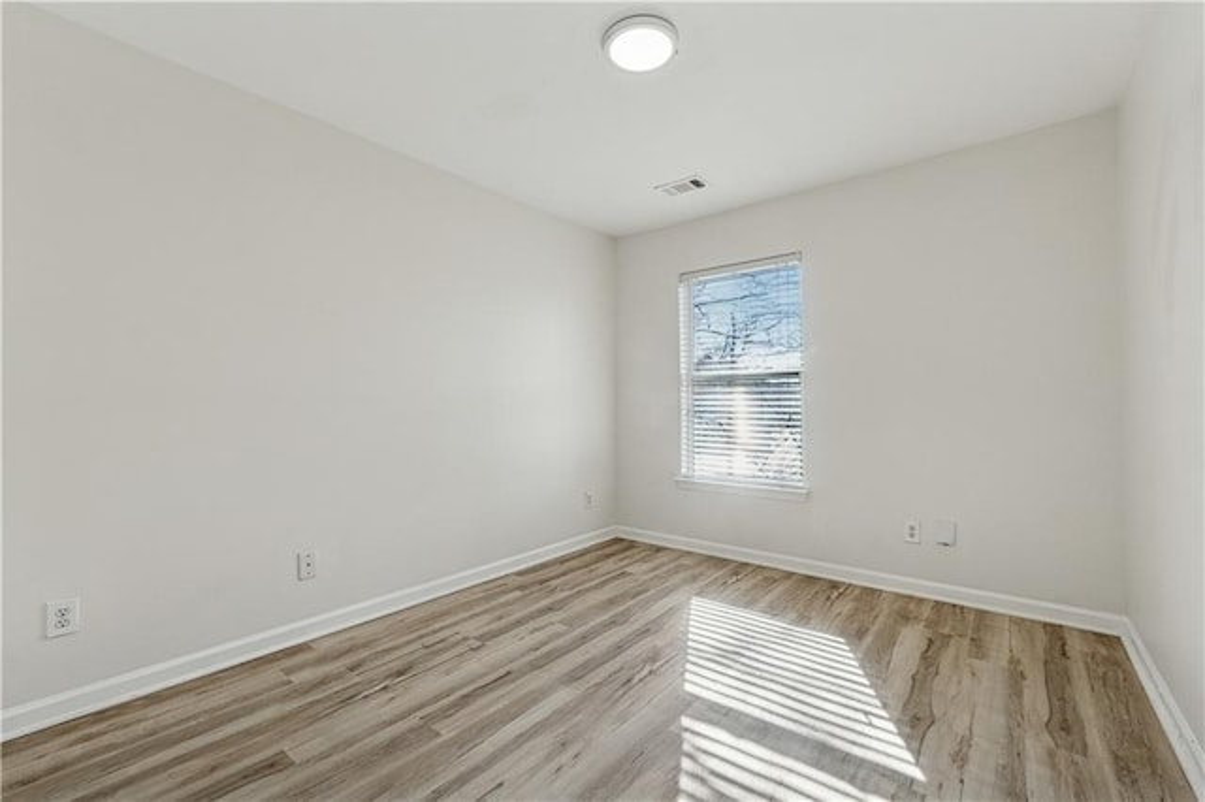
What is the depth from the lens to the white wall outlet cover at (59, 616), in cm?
191.4
